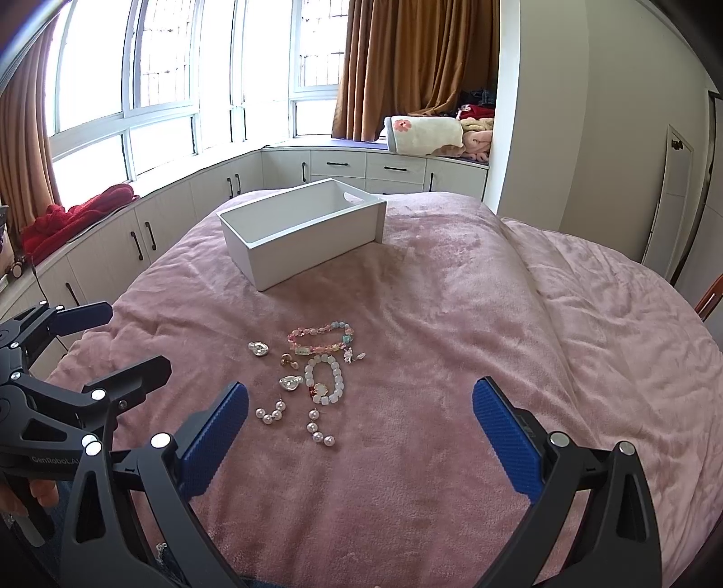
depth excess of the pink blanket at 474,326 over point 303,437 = 0.072 m
